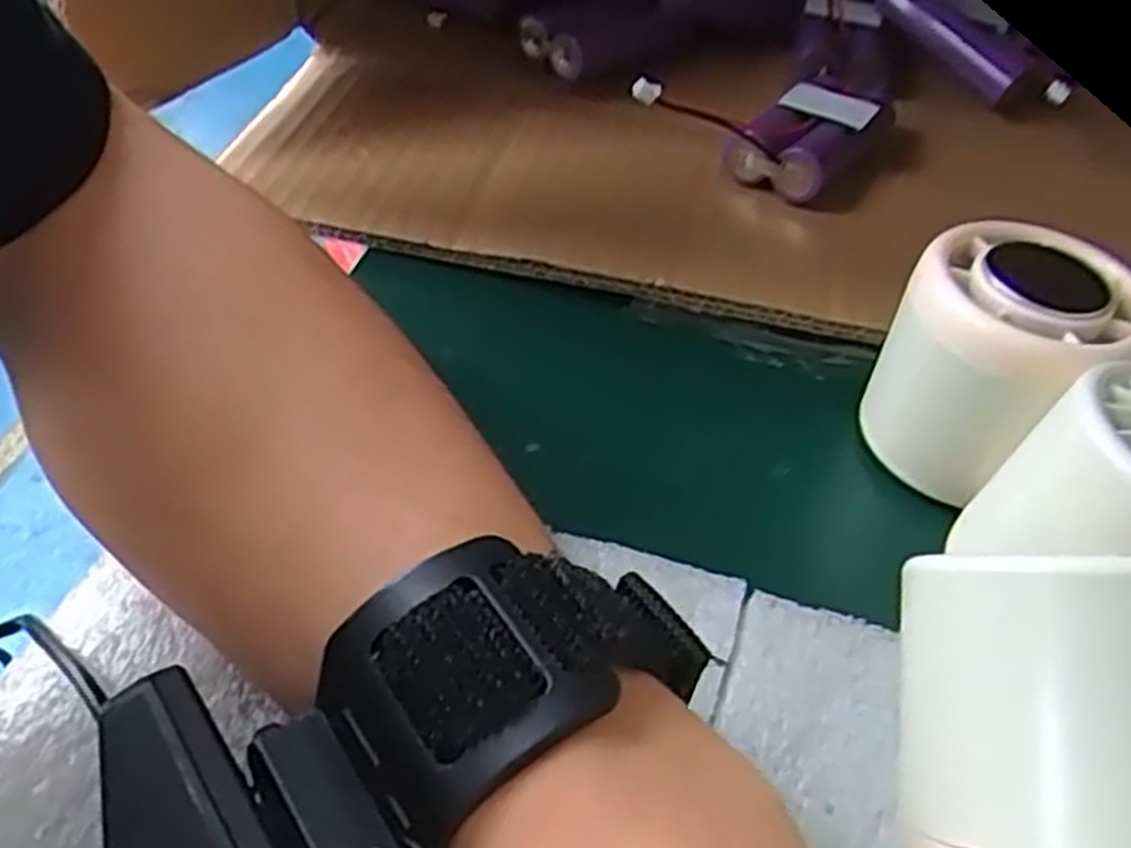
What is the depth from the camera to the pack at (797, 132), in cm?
33.7
